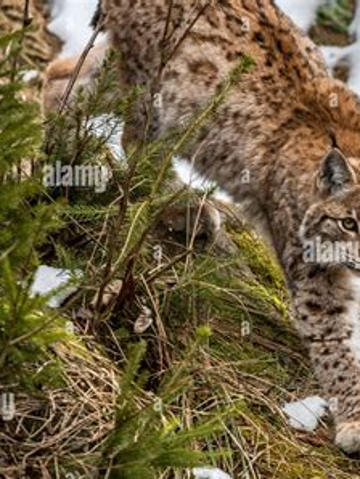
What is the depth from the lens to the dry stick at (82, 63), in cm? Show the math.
Edges: (101, 30), (60, 111)
True span across the line of sight ≈ 35.2 cm
Span in the image = sqrt((101 - 60)^2 + (111 - 30)^2) = 91 px
Focal length ≈ 1320 px
Depth = focal length * true span / span in the image = 1320 * 35.2 / 91 = 510.6 cm
